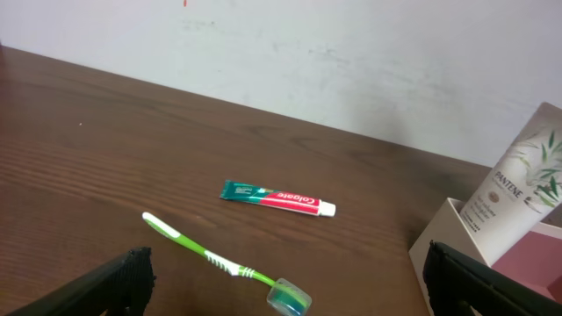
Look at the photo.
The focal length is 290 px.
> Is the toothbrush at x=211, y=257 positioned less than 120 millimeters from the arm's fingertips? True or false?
False
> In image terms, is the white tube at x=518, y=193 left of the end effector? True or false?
False
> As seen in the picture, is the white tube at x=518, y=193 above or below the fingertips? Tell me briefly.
The white tube at x=518, y=193 appears above the fingertips in the picture.
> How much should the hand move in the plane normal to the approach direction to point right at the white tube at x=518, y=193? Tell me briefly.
The gripper should go 200 millimeters right and 60 millimeters down.
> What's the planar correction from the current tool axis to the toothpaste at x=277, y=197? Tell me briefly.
Shift 8 millimeters left and 133 millimeters down.
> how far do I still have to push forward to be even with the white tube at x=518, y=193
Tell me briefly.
Approximately 131 millimeters.
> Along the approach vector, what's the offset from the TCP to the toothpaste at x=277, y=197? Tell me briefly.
235 millimeters ahead.
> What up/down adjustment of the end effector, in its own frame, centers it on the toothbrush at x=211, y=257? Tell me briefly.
Move 136 millimeters down.
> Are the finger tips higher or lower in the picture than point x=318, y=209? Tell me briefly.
The finger tips are lower in the picture.
